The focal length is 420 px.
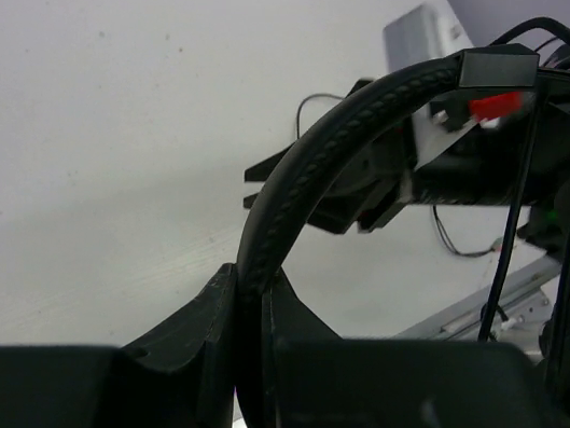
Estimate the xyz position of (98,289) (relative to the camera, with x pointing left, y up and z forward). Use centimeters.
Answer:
(21.5, -8.7, 47.2)

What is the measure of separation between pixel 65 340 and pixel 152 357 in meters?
0.450

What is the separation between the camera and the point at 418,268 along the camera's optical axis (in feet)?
2.001

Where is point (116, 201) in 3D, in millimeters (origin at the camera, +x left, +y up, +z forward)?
(207, 16, 511)

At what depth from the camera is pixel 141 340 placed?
0.271 feet

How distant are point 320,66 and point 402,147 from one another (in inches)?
18.67

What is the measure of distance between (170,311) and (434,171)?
35.1 centimetres

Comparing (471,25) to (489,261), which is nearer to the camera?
(489,261)

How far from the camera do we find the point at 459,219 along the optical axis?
2.161ft

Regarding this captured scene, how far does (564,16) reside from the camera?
2.310 feet

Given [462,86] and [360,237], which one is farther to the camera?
[360,237]

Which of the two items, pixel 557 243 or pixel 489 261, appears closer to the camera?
pixel 557 243

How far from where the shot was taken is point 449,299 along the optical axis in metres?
0.610

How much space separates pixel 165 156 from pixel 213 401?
504mm

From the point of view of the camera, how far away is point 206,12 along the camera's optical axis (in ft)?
2.095

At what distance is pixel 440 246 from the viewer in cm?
63.3

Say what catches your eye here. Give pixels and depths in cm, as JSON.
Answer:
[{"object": "headband", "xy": [351, 124], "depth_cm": 10.6}]

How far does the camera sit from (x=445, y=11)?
0.807 m
